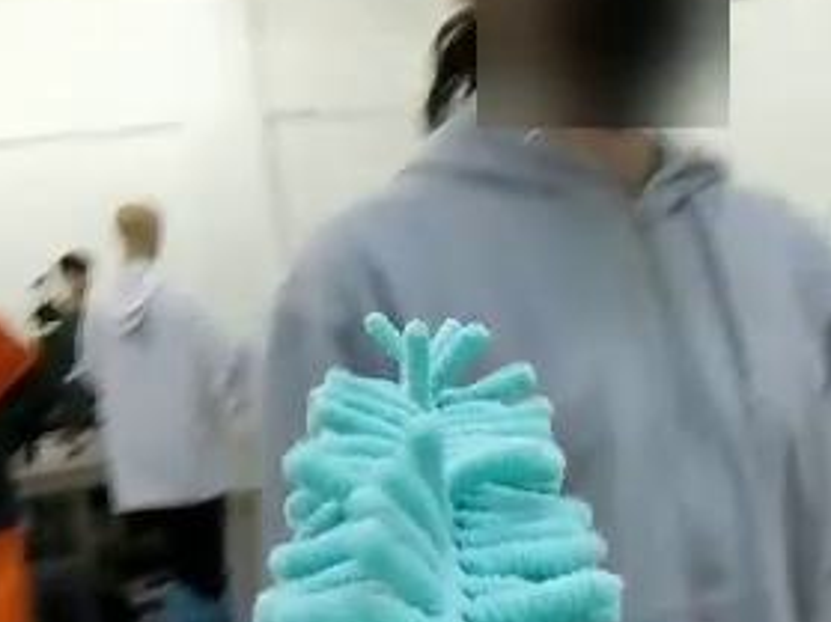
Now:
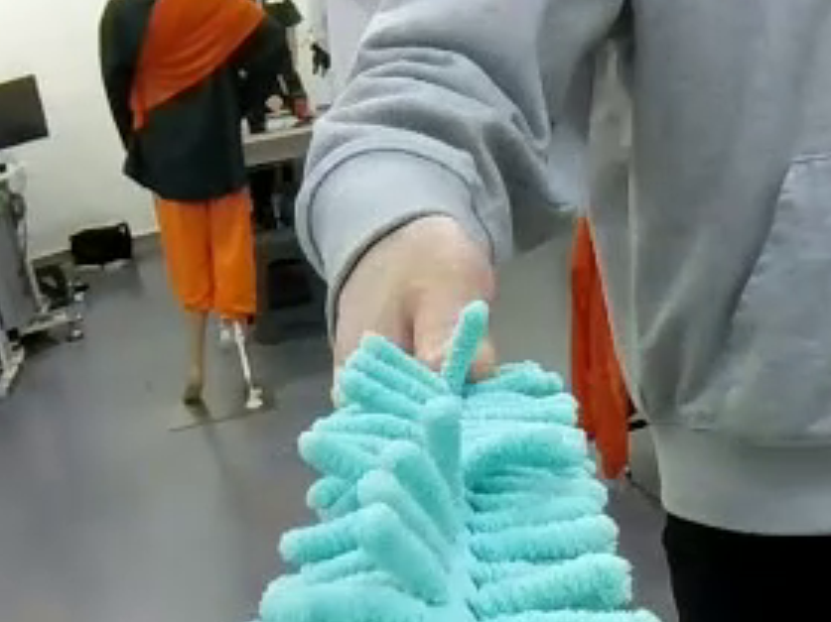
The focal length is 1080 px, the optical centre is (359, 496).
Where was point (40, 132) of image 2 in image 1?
out of view
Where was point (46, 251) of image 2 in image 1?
out of view
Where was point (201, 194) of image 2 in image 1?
out of view
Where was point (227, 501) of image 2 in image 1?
out of view
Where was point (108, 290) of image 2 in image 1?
out of view
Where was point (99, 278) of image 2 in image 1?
out of view
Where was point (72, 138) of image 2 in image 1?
out of view
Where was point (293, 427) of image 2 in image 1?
out of view
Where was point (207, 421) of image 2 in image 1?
out of view
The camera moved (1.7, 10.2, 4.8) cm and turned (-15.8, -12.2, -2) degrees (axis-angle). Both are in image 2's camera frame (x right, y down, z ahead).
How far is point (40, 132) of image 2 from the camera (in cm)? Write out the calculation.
In image 1: out of view, so can't triangulate
Depth by eye: about 493.4 cm
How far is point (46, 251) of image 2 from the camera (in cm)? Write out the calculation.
In image 1: out of view, so can't triangulate
Depth by eye: about 626.3 cm
